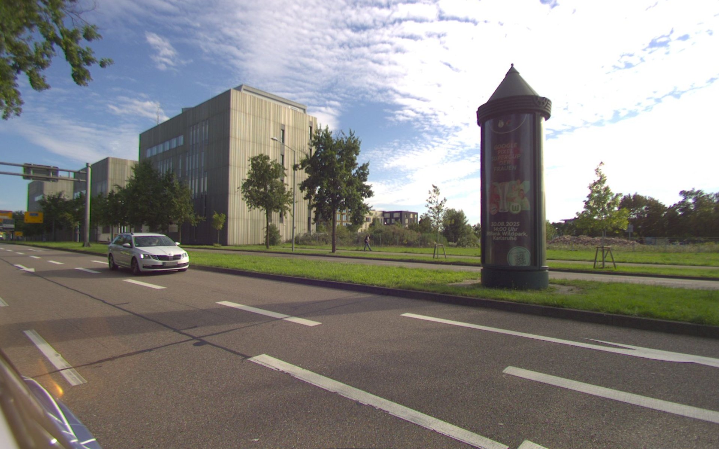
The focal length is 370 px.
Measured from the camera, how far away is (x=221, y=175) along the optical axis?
58185 mm

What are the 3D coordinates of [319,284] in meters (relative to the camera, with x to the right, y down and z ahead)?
(-0.94, 1.62, 10.21)

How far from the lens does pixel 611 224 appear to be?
61.1ft

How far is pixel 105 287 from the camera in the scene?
1013cm

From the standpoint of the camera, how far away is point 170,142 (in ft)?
234

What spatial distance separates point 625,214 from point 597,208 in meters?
1.27

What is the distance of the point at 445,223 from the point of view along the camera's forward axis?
25.0m

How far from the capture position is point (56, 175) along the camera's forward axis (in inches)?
1201

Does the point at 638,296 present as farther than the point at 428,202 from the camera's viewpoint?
No

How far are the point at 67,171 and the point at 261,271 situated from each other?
92.5ft

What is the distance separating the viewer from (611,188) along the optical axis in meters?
18.5

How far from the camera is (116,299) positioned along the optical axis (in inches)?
328

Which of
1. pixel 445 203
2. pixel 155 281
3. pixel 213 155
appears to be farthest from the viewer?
pixel 213 155

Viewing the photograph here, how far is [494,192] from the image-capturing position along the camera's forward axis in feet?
28.8

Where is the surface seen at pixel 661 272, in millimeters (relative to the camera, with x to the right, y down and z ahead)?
(13514, 2111, 16437)

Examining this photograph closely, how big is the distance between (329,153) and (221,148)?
35.0 m

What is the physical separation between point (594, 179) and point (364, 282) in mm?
15574

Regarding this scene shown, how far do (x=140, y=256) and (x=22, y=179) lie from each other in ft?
79.4

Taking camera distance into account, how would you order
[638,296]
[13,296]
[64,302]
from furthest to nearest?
[13,296] → [64,302] → [638,296]

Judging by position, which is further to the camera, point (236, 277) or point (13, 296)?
point (236, 277)

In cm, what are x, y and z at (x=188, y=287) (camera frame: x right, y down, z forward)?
(-445, 169, 1005)

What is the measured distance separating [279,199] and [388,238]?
99.3ft

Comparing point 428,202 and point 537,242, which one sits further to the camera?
point 428,202
